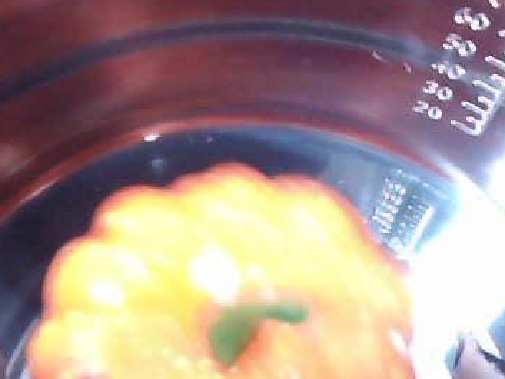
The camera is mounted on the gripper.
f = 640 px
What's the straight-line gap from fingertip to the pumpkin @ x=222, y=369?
2.0 centimeters
